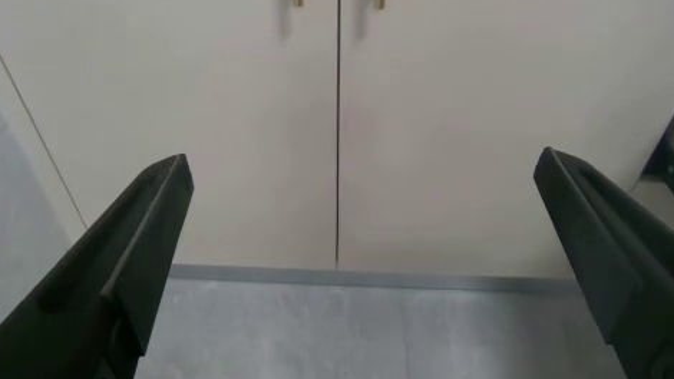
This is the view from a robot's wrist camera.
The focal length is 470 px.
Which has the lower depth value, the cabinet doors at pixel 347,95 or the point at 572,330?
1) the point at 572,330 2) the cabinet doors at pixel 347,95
2)
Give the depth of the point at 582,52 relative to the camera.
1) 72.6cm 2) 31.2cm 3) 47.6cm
3)
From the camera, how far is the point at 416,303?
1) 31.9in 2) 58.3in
1)
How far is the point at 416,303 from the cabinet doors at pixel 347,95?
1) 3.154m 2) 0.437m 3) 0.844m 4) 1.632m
2)
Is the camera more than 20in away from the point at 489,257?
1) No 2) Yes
2)
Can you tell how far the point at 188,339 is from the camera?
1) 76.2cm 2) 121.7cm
1)
